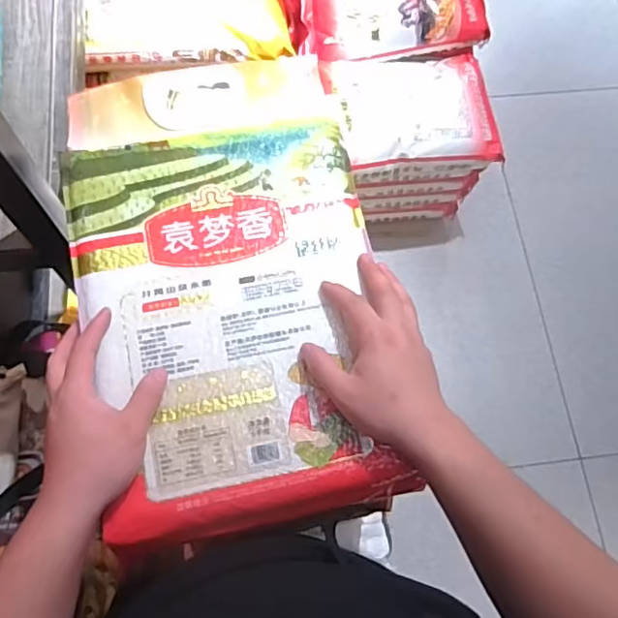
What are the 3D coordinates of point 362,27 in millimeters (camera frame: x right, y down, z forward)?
(129, -674, 1389)

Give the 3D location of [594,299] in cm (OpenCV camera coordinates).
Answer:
(87.9, -2.8, 178.6)

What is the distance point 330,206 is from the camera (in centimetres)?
55.6

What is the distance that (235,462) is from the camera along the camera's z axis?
0.48 m

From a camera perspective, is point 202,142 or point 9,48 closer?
point 202,142

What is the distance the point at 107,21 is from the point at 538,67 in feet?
5.41

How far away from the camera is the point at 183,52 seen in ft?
4.50

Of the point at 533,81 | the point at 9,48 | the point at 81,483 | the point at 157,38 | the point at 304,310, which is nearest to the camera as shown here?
the point at 81,483

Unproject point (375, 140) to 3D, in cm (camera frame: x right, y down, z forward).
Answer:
(15.5, -39.2, 135.2)

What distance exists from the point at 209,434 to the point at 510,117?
1797 mm

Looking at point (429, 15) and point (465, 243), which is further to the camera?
point (465, 243)

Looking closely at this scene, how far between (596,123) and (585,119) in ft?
0.14

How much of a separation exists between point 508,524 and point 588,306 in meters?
1.52

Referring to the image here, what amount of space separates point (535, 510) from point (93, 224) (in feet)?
1.46

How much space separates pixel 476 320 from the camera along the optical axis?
1728mm

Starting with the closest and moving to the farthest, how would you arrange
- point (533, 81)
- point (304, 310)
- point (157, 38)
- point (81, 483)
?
1. point (81, 483)
2. point (304, 310)
3. point (157, 38)
4. point (533, 81)

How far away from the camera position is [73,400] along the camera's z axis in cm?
45.2

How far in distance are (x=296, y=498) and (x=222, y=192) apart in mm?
286

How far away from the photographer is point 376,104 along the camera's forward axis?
53.08 inches

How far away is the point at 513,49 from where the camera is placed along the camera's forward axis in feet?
7.62

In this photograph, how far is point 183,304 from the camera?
51.6cm

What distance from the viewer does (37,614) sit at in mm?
406
